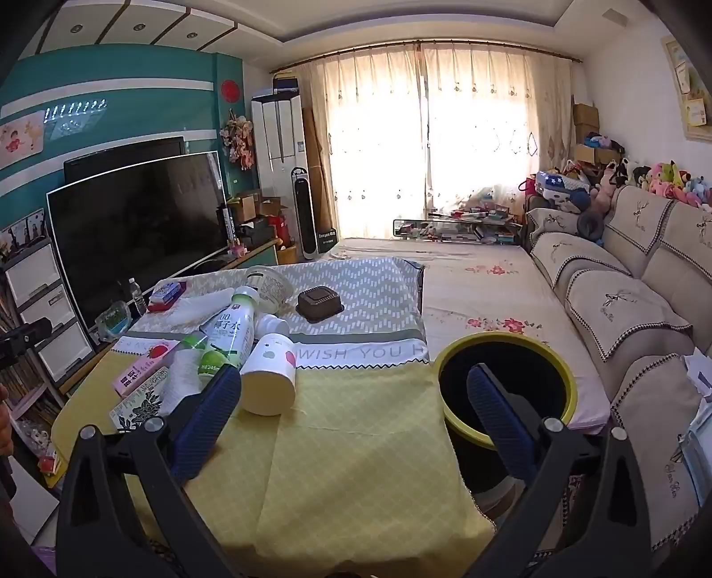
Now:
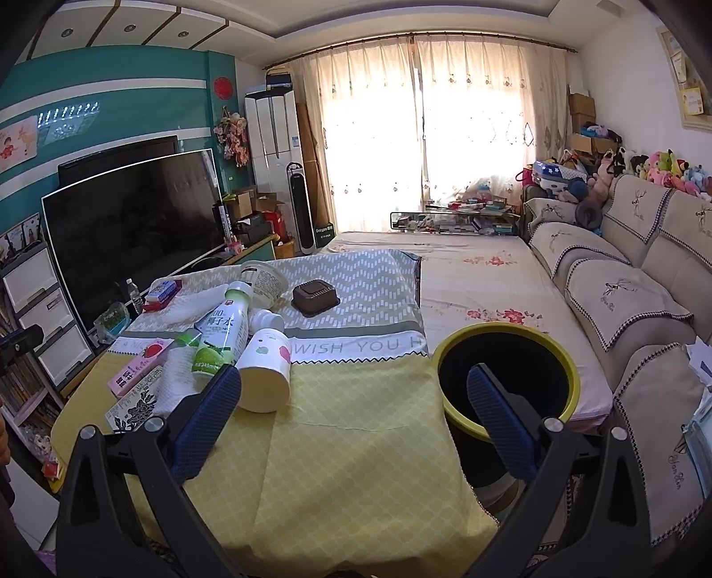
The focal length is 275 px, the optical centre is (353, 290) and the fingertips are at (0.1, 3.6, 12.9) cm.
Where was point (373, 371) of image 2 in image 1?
[376, 377]
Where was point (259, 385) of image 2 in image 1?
[264, 389]
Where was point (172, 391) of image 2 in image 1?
[178, 392]
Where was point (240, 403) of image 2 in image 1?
[243, 405]
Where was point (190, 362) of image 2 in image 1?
[196, 364]
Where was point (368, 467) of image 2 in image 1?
[369, 470]
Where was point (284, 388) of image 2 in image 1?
[290, 392]
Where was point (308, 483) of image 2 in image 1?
[311, 485]
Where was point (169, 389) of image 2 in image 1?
[176, 391]
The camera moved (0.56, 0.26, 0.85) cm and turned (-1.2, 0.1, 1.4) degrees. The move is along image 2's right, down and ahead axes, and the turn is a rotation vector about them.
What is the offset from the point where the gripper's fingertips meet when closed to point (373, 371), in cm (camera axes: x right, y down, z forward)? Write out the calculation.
In image 1: (376, 377)
Lens distortion: small
With the camera's turn undone = (376, 377) rotated by (1.2, -0.1, -1.4) degrees = (377, 370)
Parallax in x = 377 − 373 = 4 px, too small to triangulate
Estimated depth ≈ 31.0 cm
Right of the camera ≈ 2.3 cm
Down from the camera ≈ 9.4 cm
From the fingertips = (right, down, depth) − fingertips = (2.3, 9.4, 31.0) − (0.1, 3.6, 12.9) = (2.2, 5.8, 18.1) cm
Between the fingers? no
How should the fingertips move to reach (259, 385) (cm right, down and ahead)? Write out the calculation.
In image 1: (264, 389)
Lens distortion: small
With the camera's turn undone = (264, 389) rotated by (1.2, -0.1, -1.4) degrees = (266, 385)
Parallax in x = 266 − 259 = 7 px, too small to triangulate
Estimated depth ≈ 24.8 cm
Right of the camera ≈ -9.3 cm
Down from the camera ≈ 9.4 cm
From the fingertips = (right, down, depth) − fingertips = (-9.3, 9.4, 24.8) − (0.1, 3.6, 12.9) = (-9.4, 5.8, 11.9) cm
Between the fingers? no
